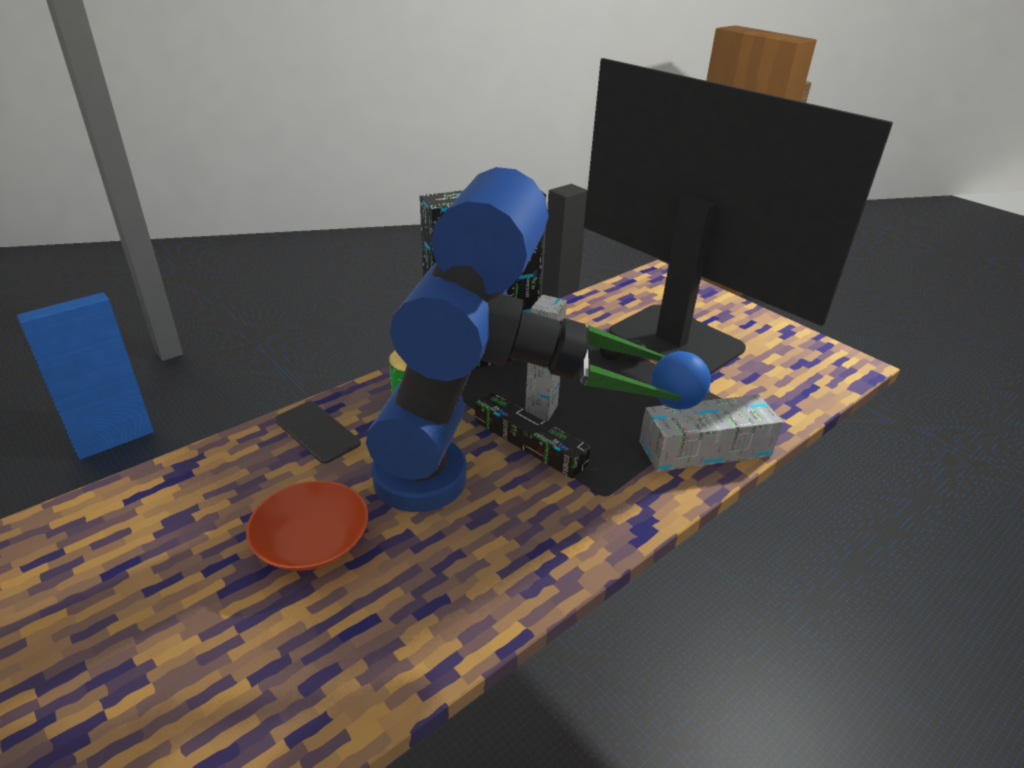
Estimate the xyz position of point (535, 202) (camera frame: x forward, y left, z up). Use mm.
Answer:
(743, -25, 194)

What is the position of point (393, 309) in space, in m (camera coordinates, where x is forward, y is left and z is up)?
(3.090, 0.526, 0.331)

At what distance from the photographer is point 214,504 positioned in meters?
0.942

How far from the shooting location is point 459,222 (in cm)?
69.4

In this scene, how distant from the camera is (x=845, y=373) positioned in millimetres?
1259

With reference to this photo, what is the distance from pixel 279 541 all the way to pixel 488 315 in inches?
16.33

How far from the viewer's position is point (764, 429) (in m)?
1.022

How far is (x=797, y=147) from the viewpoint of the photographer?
40.13 inches

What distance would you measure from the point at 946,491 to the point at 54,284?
3.694 meters

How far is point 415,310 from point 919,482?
2165mm

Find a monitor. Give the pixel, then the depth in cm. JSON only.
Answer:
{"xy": [726, 196], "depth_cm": 113.3}

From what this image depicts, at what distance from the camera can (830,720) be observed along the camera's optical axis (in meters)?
1.605

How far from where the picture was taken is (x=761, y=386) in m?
1.216

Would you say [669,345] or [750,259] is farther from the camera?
[669,345]

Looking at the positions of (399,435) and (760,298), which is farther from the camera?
(760,298)

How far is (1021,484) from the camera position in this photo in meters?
2.290

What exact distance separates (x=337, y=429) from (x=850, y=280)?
3.174m

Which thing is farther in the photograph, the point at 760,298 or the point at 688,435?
the point at 760,298
